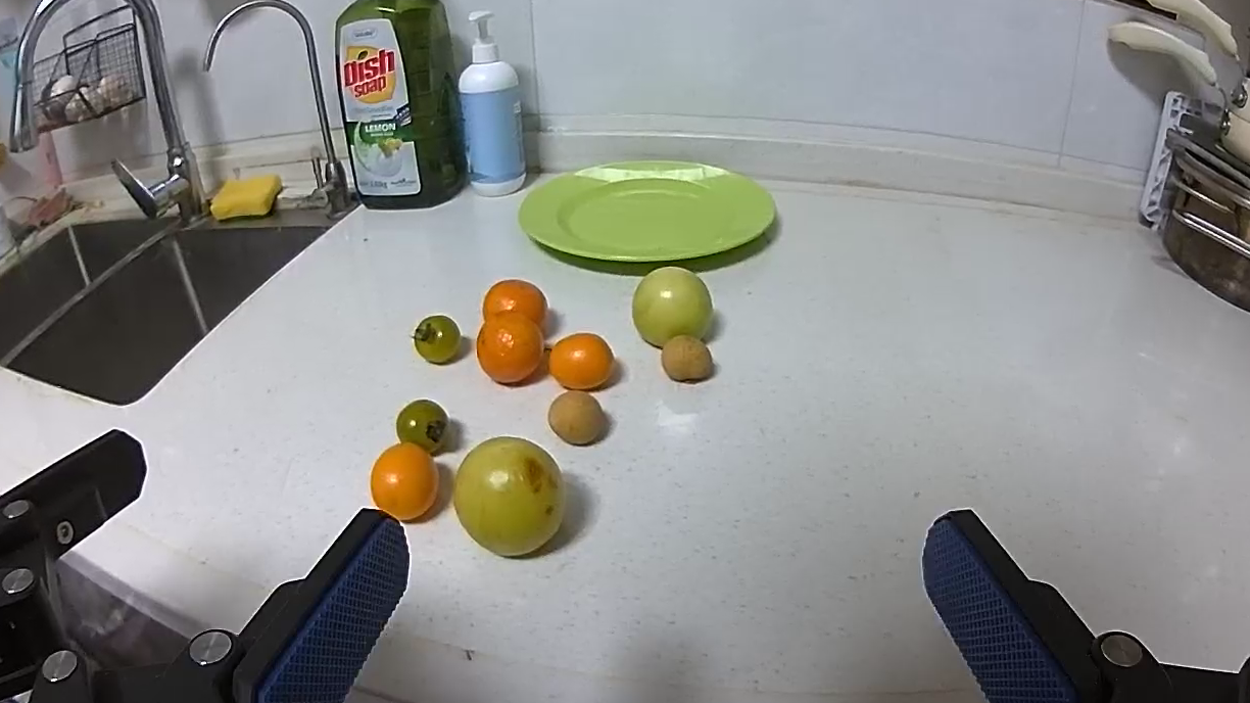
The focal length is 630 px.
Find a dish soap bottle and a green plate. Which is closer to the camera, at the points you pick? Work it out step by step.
Dish soap bottle: pixel (392, 45), depth ≈ 50.8 cm
Green plate: pixel (619, 211), depth ≈ 57.1 cm
Compare the depths: 50.8 < 57.1
Closer: dish soap bottle
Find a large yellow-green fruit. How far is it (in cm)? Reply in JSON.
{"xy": [506, 487], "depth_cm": 23.9}
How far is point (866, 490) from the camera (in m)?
0.290
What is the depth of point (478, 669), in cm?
21.0
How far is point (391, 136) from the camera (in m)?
0.556
